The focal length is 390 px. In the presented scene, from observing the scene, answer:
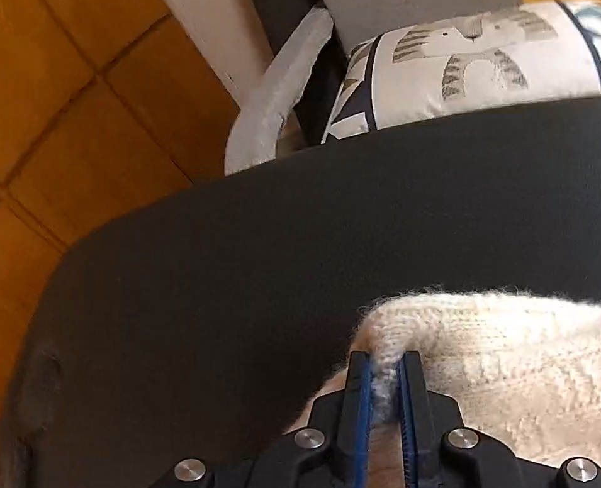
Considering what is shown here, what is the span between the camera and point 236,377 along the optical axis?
0.716ft

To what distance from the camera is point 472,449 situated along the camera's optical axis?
63 millimetres

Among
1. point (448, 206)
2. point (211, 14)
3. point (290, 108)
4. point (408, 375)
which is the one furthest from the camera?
point (211, 14)

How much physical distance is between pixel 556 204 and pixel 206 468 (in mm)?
198

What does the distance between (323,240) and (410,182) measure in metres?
0.067

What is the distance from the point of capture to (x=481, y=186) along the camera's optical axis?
205mm

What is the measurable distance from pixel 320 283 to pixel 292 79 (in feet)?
1.324

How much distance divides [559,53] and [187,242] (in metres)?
0.493

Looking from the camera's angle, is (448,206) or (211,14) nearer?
(448,206)

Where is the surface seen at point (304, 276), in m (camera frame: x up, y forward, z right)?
(-0.020, 0.236, 0.002)

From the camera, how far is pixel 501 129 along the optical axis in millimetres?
224

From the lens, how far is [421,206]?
0.219 metres

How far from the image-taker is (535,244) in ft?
0.544

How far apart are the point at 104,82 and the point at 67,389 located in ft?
2.672

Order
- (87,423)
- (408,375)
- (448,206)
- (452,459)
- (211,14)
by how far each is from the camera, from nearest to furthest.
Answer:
(452,459) < (408,375) < (448,206) < (87,423) < (211,14)

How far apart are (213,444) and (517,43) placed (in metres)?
0.559

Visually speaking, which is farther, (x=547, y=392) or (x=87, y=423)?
(x=87, y=423)

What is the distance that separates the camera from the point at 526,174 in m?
0.193

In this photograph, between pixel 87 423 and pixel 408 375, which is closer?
pixel 408 375

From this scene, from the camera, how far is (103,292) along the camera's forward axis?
1.274 feet

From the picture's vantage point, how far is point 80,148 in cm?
79.5

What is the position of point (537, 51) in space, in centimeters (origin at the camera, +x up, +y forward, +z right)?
(26.1, 39.2, 29.4)

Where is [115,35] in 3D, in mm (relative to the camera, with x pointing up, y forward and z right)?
(566, 877, -541)
